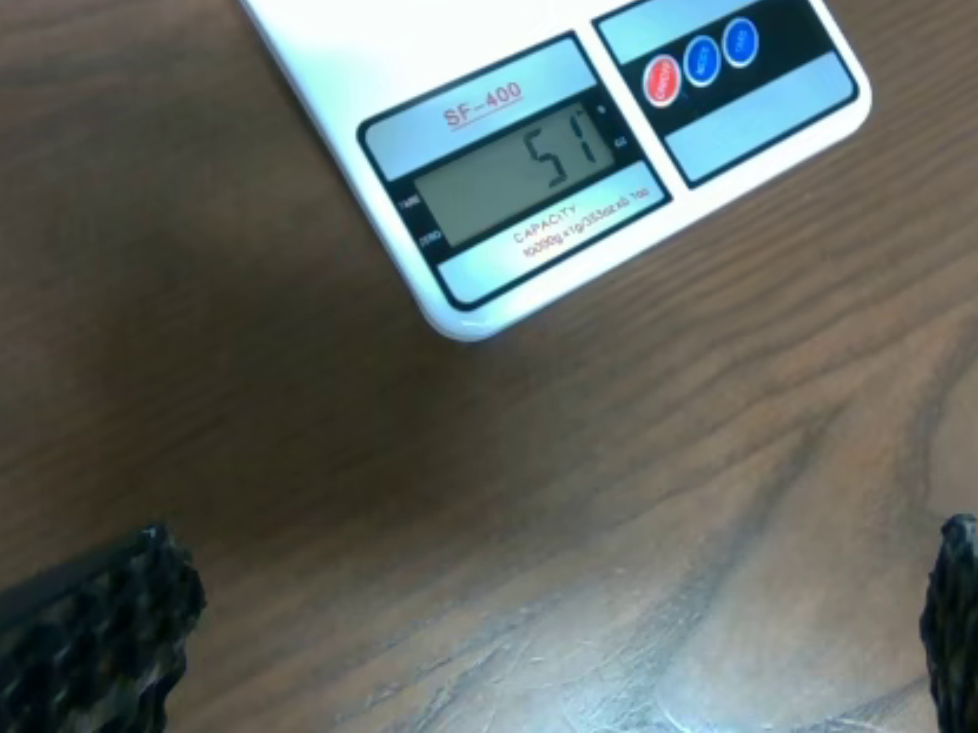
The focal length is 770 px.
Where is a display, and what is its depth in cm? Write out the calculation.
Location: (552, 154)
Edge pixels: (434, 213), (596, 132)
Apparent size = sqrt((596 - 434)**2 + (213 - 132)**2) = 181 px
True size ~ 5.0 cm
Depth = focal length * true size / apparent size = 770 * 5.0 / 181 = 21.3 cm
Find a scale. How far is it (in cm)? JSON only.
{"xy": [564, 53], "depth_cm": 21.0}
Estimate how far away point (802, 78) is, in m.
0.226
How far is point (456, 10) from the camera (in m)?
0.206
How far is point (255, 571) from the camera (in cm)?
18.0
